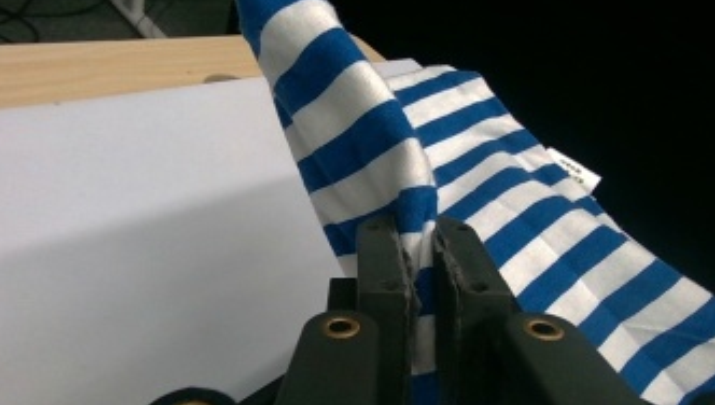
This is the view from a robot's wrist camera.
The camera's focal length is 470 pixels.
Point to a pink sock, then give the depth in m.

I don't see the pink sock anywhere in the frame.

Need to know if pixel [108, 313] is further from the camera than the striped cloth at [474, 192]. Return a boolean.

true

